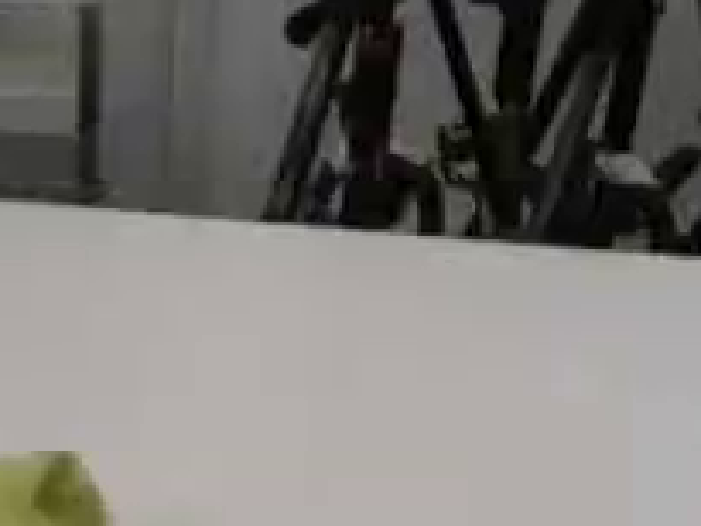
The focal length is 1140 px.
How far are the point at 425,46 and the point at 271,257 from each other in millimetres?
938

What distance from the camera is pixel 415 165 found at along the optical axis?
3.828 ft

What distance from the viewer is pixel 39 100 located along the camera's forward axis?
1025mm

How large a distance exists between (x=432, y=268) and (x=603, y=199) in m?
0.71

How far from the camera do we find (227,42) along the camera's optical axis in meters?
1.51

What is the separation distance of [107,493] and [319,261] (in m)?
0.23

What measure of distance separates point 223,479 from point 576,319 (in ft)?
0.73

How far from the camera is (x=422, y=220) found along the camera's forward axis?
120.7 centimetres

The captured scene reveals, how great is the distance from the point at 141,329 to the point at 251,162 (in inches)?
42.47

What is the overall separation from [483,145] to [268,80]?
1.404 feet

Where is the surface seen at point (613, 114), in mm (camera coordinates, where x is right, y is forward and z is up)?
(270, 1246, 154)

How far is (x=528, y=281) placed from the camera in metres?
0.58

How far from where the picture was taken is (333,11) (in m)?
1.12

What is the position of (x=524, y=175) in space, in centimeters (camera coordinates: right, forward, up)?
(17.5, 121.1, 8.8)

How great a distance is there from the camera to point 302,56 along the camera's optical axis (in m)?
1.51

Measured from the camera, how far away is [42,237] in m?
0.58

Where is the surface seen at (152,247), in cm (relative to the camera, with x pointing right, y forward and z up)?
(-10.4, 58.1, 0.8)

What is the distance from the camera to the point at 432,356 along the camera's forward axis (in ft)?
1.63
